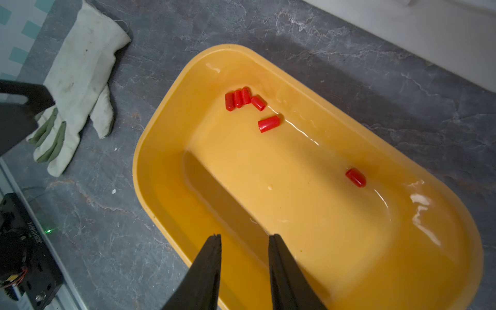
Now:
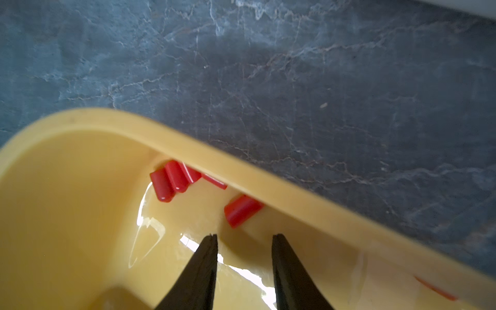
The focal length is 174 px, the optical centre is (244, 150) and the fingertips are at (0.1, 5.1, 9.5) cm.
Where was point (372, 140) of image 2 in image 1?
[343, 103]
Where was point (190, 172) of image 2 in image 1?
[246, 98]
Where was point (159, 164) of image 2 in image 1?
[230, 91]
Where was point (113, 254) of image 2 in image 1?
[196, 131]
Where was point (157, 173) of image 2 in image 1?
[229, 94]
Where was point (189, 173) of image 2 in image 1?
[245, 99]
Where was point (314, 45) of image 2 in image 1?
[325, 49]
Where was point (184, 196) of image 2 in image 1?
[239, 110]
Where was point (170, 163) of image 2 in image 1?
[237, 91]
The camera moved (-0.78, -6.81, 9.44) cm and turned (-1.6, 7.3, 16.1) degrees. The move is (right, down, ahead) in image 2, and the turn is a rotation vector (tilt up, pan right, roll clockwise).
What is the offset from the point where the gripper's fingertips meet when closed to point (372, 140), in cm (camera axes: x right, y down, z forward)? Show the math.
In image 1: (343, 103)
Lens distortion: small
With the camera's turn undone = (343, 103) rotated by (1.6, -7.3, -16.1) degrees = (300, 79)
Parallax in x = 300 - 372 = -72 px
Pixels from centre = 300 - 244 = 56 px
Depth = (focal length · move right - pixels from centre · move ahead) / parallax = (174 · (-0.78) - 56 · 9.44) / (-72) = (-135.72 - 528.64) / (-72) = -664.36 / (-72) = 9.2 cm
Right of the camera = (x - centre x) · depth / focal length = (372 - 244) · 9.2 / 174 = 6.8 cm
Down from the camera = (y - centre y) · depth / focal length = (140 - 150) · 9.2 / 174 = -0.5 cm
From the fingertips = (right, down, depth) - fingertips = (6.8, -0.5, 9.2) - (0.1, 5.1, 9.5) = (6.7, -5.6, -0.3) cm
Is that point where the fingertips would close? no
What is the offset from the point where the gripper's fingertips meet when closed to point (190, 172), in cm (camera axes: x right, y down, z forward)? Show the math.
In image 1: (246, 98)
Lens distortion: small, but non-square pixels can throw off triangulation
Estimated depth ≈ 10.1 cm
Right of the camera = (x - centre x) · depth / focal length = (190 - 244) · 10.1 / 174 = -3.1 cm
Down from the camera = (y - centre y) · depth / focal length = (172 - 150) · 10.1 / 174 = 1.3 cm
From the fingertips = (right, down, depth) - fingertips = (-3.1, 1.3, 10.1) - (0.1, 5.1, 9.5) = (-3.2, -3.8, 0.6) cm
Is that point where the fingertips would close? no
